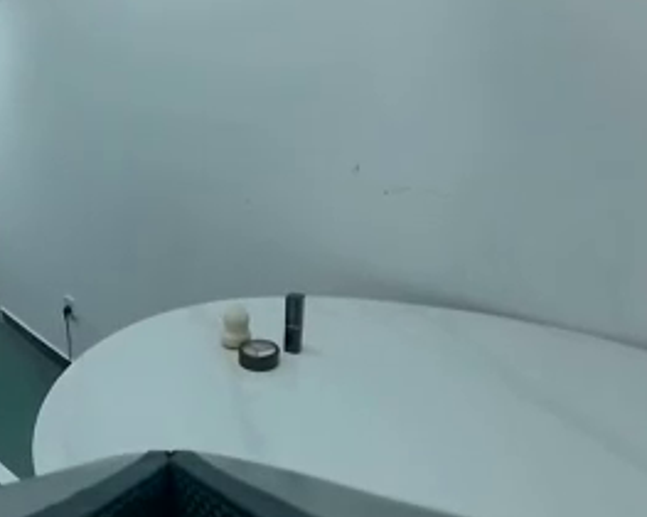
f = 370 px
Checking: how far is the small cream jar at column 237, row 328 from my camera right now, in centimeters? 44.1
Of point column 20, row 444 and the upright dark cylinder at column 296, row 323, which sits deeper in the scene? point column 20, row 444
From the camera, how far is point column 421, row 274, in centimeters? 66.0
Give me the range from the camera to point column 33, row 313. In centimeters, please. 150.6
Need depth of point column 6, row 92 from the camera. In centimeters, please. 121.2
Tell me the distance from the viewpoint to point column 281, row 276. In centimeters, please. 78.4
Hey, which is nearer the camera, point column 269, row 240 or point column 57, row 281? point column 269, row 240
